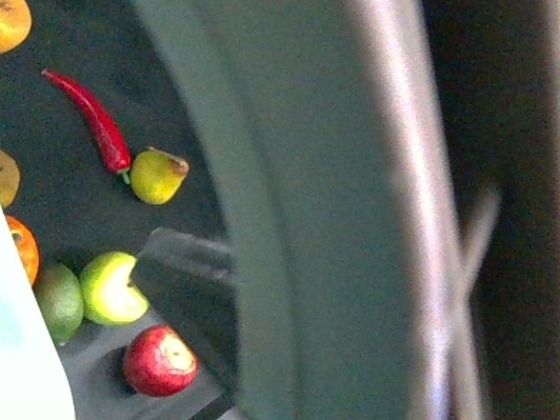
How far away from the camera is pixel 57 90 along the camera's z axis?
0.729m

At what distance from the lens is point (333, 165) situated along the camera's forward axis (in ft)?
0.196

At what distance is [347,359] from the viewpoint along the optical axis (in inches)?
2.71

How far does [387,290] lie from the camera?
0.063 meters

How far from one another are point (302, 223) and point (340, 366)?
0.019 meters

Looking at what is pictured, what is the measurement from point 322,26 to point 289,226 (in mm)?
22

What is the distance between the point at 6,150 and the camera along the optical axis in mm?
639

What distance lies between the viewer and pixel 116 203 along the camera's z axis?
738mm

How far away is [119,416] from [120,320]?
10.5cm

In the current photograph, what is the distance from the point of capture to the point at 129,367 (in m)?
0.648

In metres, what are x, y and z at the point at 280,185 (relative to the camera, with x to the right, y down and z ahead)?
(0.000, -0.003, 0.064)

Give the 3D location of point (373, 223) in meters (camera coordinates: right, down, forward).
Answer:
(0.010, 0.001, 0.061)

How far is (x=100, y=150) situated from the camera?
0.748 meters

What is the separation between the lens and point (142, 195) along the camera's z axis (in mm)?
763

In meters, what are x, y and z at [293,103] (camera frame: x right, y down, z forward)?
(0.001, -0.011, 0.059)

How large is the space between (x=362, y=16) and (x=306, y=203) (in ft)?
0.067
